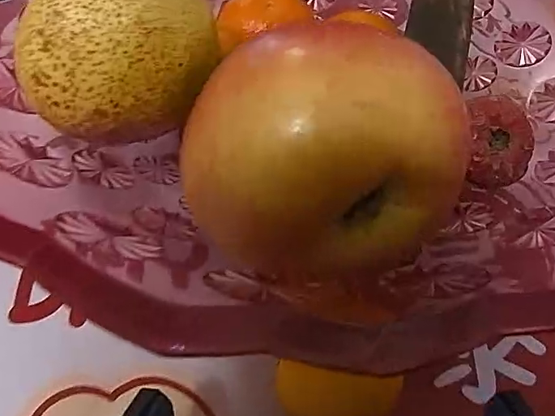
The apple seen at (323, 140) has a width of 6 centimetres.
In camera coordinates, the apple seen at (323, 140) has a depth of 9 centimetres.
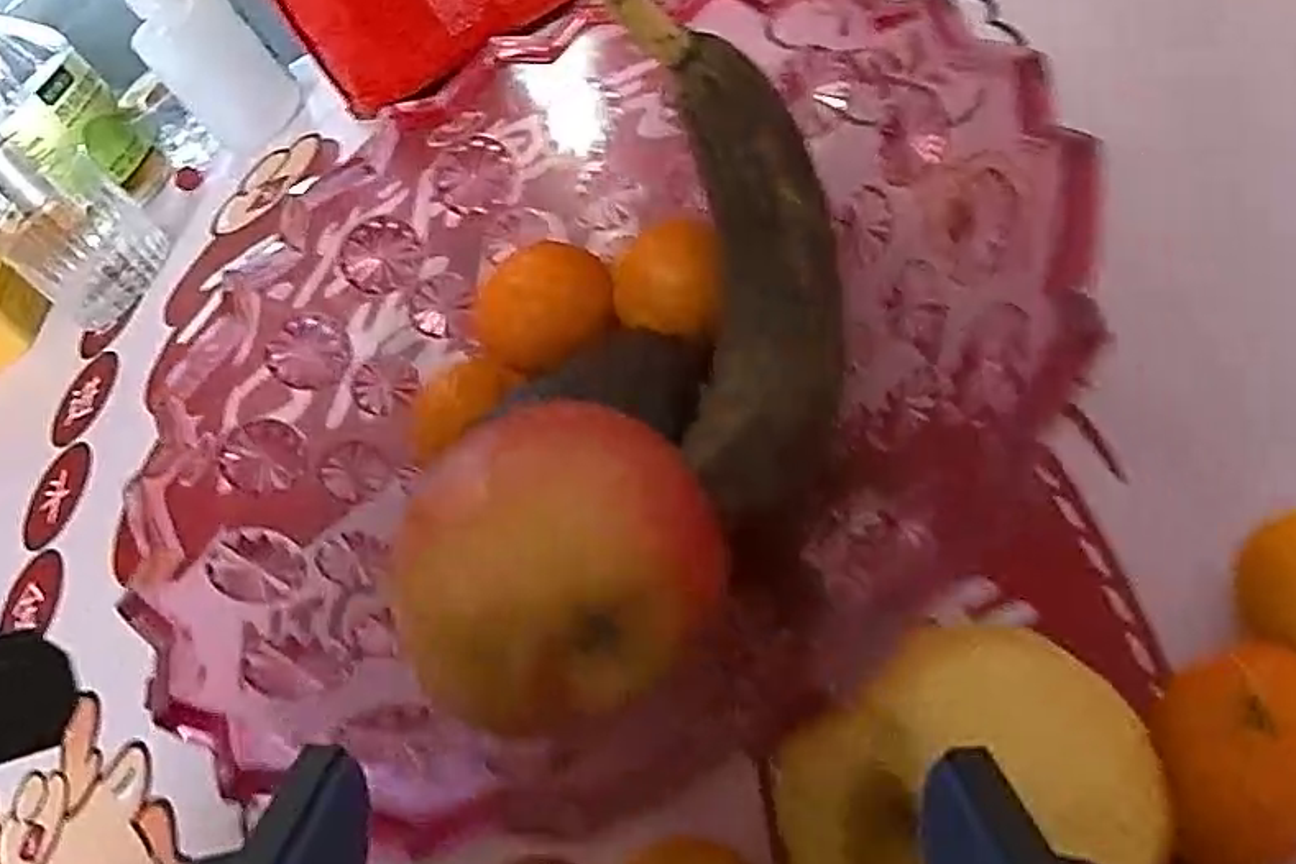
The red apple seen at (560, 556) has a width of 6 centimetres.
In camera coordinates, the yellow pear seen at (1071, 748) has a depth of 15 centimetres.
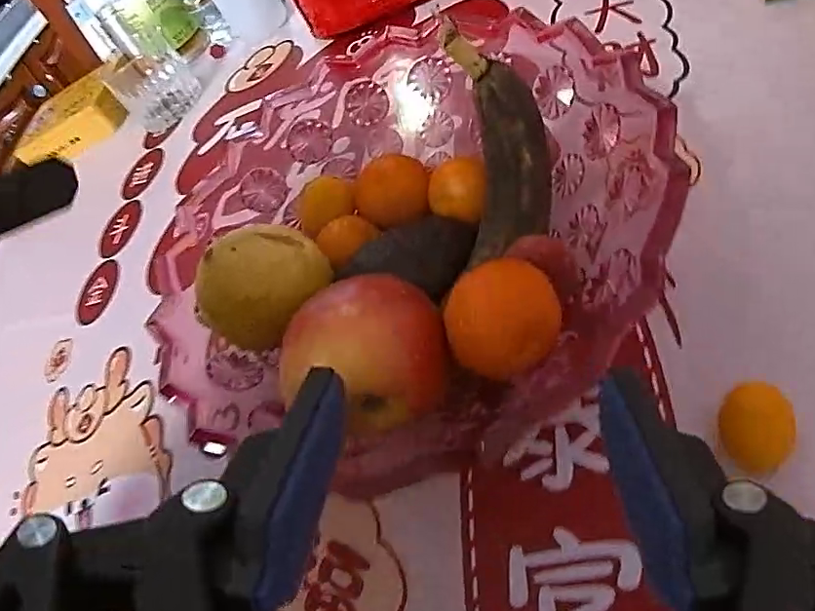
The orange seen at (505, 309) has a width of 4 centimetres.
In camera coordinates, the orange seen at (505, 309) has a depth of 21 centimetres.
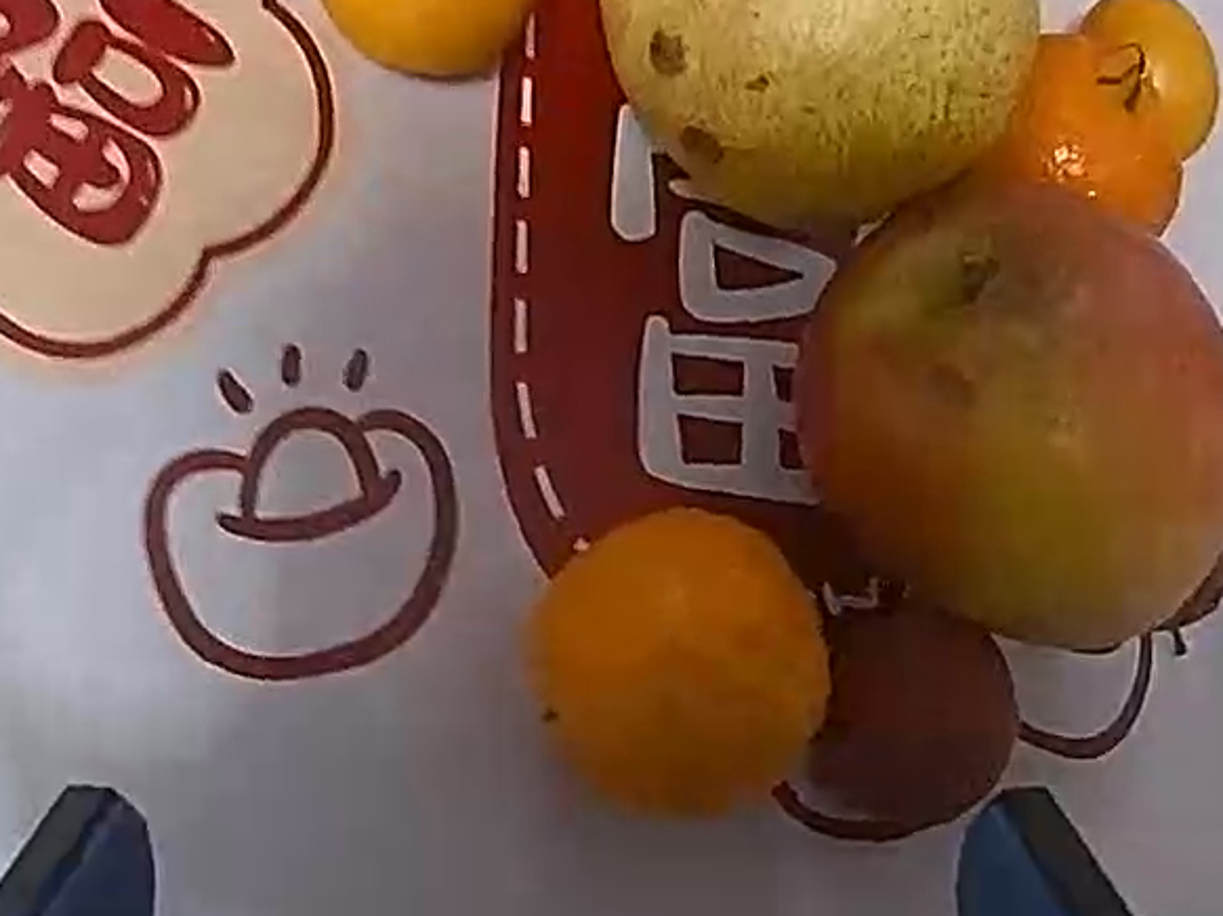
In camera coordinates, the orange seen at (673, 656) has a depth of 16 centimetres.
